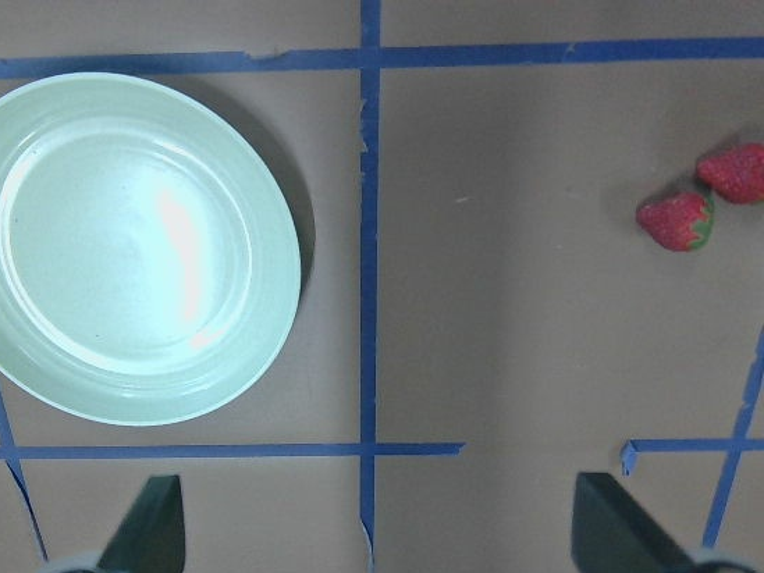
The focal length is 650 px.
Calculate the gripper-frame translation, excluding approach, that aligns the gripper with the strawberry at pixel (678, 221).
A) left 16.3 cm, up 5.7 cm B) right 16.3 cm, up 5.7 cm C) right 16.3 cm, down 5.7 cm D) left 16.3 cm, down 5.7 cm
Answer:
B)
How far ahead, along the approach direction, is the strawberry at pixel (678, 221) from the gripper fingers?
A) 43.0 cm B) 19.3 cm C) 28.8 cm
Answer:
B)
